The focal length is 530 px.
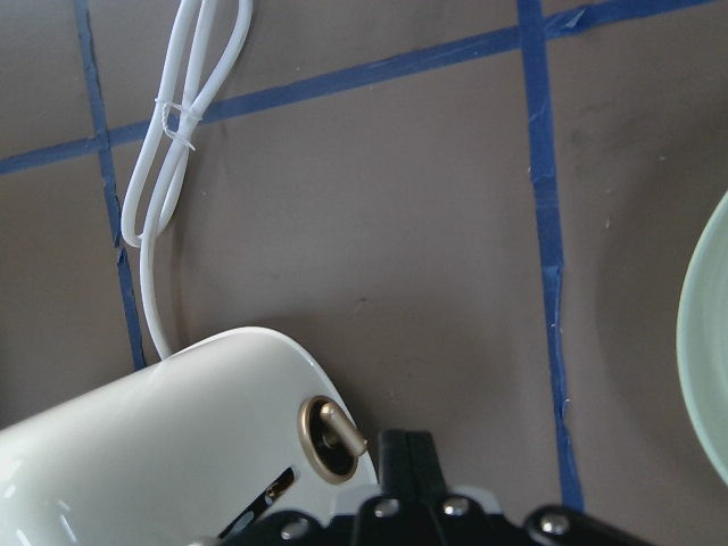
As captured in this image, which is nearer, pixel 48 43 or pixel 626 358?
pixel 626 358

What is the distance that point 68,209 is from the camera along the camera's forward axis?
1.088ft

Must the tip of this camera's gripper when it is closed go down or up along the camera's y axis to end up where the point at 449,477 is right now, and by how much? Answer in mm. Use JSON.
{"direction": "down", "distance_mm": 45}

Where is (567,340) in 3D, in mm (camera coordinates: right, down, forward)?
(91, 31, 239)

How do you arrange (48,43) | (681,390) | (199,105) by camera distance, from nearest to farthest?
(681,390) < (199,105) < (48,43)

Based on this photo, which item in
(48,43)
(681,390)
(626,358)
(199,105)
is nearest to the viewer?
(681,390)

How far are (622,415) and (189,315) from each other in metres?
0.233

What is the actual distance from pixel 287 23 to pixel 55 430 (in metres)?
0.209

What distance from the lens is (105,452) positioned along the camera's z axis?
0.165 metres

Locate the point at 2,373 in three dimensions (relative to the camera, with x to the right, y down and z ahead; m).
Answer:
(-0.257, 0.071, 0.372)

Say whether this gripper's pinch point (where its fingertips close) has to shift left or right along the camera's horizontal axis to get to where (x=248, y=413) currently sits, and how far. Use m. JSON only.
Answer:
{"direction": "left", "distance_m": 0.060}

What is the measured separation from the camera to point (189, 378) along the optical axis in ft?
0.726

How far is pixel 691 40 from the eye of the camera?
0.682ft

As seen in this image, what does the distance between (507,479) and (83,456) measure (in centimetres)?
18.8

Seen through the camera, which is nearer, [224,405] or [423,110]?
[224,405]

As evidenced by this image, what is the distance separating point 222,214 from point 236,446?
13.8 centimetres

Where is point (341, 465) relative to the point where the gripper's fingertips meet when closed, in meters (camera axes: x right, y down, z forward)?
(-0.023, 0.028, 0.075)

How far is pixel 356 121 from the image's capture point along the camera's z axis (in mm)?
260

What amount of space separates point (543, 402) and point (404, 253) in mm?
96

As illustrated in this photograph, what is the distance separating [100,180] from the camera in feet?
1.048

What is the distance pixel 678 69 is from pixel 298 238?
0.610ft

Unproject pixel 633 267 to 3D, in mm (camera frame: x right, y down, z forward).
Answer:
(114, -2, 226)

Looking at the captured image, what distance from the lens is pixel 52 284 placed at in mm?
345

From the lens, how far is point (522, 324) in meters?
0.245

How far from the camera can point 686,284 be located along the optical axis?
0.667ft

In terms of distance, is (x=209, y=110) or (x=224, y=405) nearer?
(x=224, y=405)

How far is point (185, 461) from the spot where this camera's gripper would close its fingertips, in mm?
76
